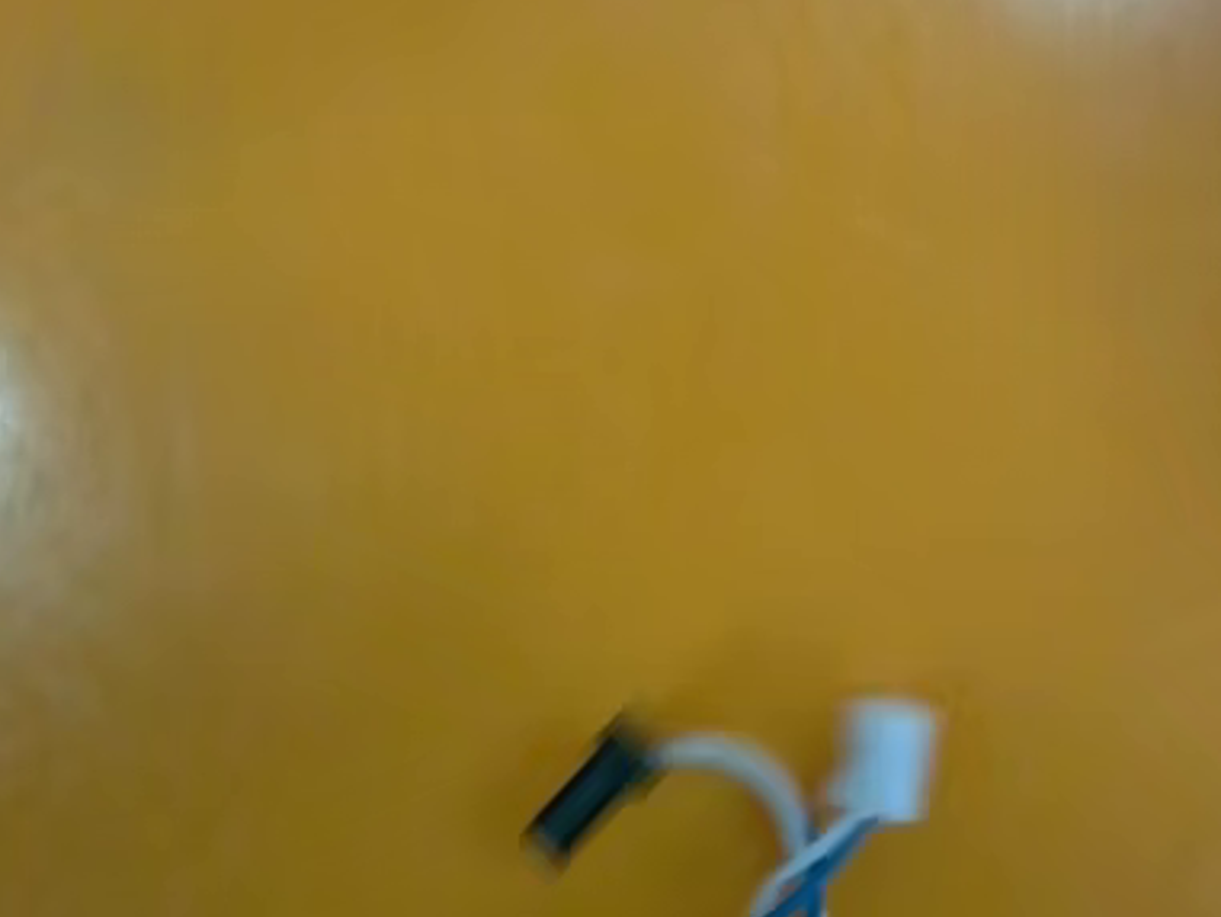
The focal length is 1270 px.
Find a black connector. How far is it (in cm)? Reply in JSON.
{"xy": [623, 758], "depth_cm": 9.6}
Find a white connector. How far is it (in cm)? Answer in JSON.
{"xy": [889, 758], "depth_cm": 9.6}
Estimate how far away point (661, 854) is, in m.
0.10
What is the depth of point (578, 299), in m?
0.09
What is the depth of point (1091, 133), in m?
0.09
